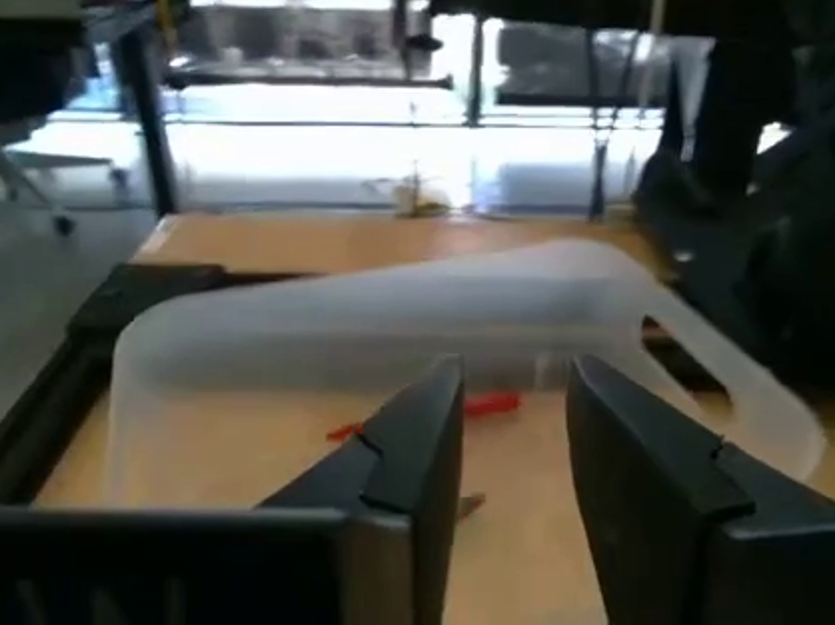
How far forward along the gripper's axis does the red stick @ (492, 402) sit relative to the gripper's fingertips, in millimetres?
160
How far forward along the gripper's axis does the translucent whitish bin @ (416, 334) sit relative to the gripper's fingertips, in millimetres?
156
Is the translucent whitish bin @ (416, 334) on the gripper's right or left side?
left
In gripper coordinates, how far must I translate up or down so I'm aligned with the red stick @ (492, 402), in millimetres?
down 101
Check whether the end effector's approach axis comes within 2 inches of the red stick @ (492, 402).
No.
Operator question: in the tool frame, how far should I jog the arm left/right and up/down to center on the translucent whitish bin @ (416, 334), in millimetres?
left 29, down 65
